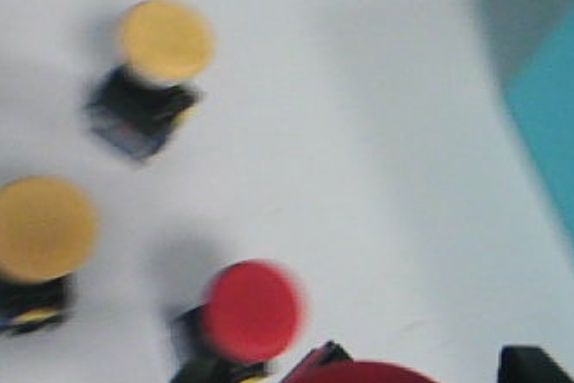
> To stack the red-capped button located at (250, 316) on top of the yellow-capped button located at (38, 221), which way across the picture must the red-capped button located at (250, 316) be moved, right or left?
left
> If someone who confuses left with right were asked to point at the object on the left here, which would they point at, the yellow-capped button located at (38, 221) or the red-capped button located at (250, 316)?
the red-capped button
